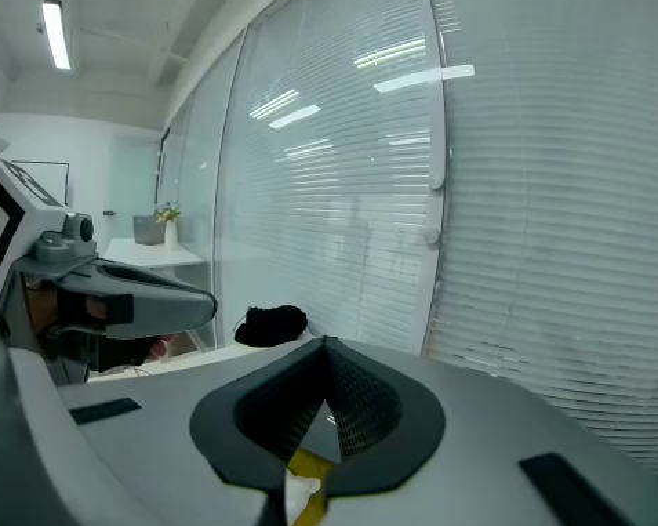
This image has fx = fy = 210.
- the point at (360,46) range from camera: 41.1 centimeters
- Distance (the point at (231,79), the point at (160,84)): 341.4 centimeters
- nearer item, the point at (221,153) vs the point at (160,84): The point at (221,153)
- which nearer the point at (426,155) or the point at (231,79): The point at (426,155)
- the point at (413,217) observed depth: 41.6 centimeters
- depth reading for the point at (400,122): 39.4 centimeters
